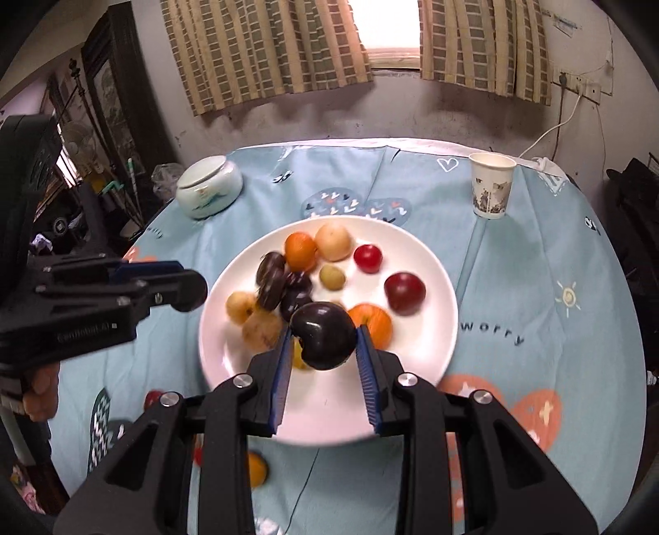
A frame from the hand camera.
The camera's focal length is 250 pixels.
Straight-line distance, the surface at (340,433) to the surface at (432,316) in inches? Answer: roughly 5.2 inches
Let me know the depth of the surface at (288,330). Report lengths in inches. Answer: roughly 4.6 inches
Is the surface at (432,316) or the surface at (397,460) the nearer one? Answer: the surface at (397,460)
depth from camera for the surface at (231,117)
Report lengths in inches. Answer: roughly 40.7 inches
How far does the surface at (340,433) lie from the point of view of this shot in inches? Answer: roughly 6.1 inches
